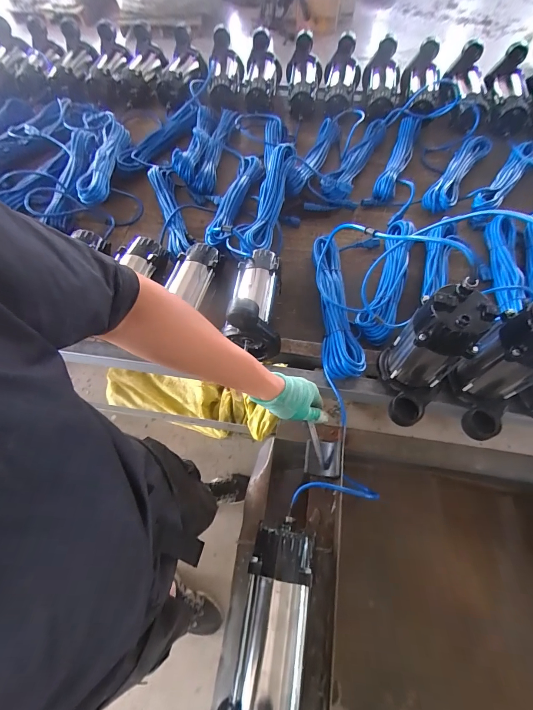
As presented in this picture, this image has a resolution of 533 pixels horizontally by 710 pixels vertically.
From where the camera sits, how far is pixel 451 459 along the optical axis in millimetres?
584

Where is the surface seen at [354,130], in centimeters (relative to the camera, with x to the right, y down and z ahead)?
(23.8, -60.8, 88.5)

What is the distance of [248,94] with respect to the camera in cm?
100.4

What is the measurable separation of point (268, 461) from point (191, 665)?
94.8 centimetres

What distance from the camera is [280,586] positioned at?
1.398ft

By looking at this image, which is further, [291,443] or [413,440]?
[291,443]

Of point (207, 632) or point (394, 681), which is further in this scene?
point (207, 632)

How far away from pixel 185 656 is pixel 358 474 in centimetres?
93.6

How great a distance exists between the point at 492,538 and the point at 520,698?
0.234m

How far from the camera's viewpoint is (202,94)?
1092 millimetres

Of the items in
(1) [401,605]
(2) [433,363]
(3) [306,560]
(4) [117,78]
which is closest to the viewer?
(3) [306,560]

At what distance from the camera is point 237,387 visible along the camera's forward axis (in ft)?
1.584

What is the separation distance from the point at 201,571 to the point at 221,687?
0.754m

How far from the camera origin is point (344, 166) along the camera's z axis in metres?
0.877

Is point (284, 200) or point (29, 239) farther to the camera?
point (284, 200)

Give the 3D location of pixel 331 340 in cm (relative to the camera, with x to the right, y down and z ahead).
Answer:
(13.2, -2.8, 65.9)

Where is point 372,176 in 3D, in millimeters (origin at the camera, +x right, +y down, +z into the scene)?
(297, -500, 912)

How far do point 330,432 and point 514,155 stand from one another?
0.903 metres

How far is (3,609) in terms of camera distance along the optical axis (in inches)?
7.53

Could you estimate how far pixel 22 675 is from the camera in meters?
0.209

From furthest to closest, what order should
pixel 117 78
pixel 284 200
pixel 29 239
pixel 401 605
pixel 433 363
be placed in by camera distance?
pixel 117 78
pixel 284 200
pixel 401 605
pixel 433 363
pixel 29 239

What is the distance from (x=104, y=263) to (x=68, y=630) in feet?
1.049

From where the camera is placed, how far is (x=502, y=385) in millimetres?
558
